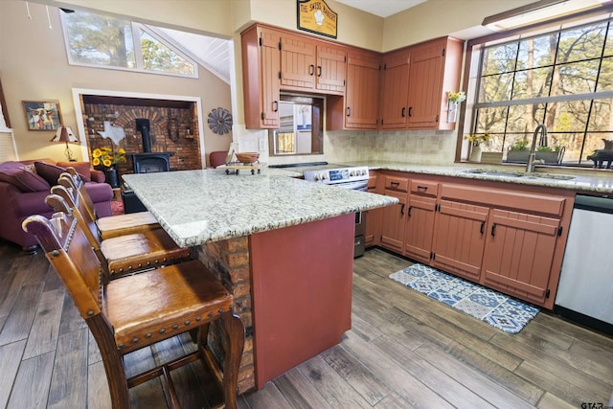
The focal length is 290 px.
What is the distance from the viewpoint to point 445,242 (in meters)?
2.57

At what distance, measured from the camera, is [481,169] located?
2.79 metres

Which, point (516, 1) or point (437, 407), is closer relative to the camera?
point (437, 407)

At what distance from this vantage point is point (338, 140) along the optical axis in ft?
11.8

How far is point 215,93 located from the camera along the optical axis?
7.37 meters

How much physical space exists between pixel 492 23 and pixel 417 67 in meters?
0.73

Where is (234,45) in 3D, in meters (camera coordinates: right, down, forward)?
(-0.70, -1.54, 2.80)

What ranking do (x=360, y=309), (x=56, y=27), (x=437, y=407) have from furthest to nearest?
(x=56, y=27) > (x=360, y=309) > (x=437, y=407)

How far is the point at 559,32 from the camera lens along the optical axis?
2.42 meters

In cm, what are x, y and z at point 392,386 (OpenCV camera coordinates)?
(42, 89, 141)

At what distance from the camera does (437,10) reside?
2.80 meters

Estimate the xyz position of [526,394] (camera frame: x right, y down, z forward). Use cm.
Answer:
(104, 90, 138)

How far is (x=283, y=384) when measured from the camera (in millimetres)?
1428

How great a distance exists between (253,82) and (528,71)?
8.22ft

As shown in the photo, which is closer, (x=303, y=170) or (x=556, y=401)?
(x=556, y=401)

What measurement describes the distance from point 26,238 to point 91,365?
2.40 m

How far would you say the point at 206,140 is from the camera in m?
7.37

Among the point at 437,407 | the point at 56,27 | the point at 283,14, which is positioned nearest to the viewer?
the point at 437,407

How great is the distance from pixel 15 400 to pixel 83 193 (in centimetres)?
107

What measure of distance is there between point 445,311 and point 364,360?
81cm

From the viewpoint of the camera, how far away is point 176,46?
22.4 feet

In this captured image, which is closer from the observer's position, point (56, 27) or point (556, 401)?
point (556, 401)

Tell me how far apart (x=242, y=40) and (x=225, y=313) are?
2.64 meters
